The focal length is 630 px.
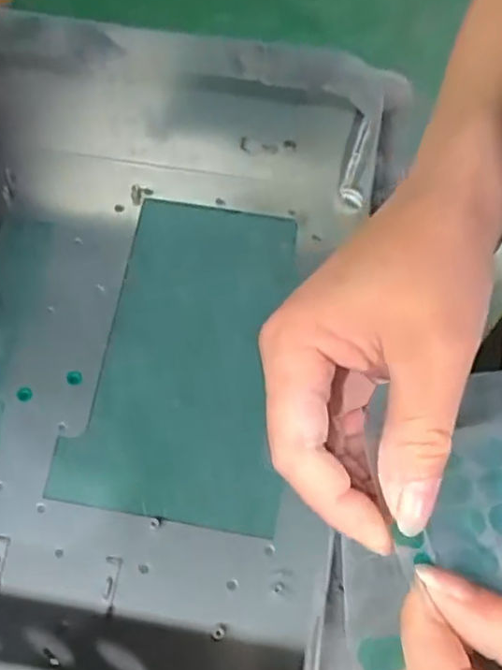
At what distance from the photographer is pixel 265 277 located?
0.54 m

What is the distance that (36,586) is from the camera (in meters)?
0.38

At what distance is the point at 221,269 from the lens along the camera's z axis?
538 millimetres

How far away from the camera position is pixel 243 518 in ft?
1.38

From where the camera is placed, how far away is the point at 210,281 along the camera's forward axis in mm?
532

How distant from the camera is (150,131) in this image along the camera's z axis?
55.1cm

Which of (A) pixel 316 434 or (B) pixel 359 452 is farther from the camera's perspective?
(B) pixel 359 452

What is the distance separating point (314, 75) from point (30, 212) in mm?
234

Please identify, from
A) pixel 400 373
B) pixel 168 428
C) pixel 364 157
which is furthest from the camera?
pixel 364 157

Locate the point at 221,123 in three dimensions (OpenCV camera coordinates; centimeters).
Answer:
(-2.8, -15.8, 54.6)

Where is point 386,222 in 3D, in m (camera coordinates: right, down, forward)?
(0.040, -0.031, 0.212)

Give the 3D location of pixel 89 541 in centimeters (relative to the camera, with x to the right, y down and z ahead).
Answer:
(-11.0, 13.9, 40.1)

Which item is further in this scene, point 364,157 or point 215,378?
point 364,157

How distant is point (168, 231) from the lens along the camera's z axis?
54.4 cm

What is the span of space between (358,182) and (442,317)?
386 mm

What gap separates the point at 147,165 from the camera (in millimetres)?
572

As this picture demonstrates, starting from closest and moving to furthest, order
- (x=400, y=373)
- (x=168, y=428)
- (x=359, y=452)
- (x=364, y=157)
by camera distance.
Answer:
(x=400, y=373) < (x=359, y=452) < (x=168, y=428) < (x=364, y=157)

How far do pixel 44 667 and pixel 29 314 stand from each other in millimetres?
266

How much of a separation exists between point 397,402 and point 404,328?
0.070 feet

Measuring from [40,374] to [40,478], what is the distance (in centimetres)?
8.3

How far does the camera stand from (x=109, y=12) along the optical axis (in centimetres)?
208.9

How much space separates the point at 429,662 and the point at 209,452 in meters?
0.30

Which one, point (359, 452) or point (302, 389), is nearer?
point (302, 389)
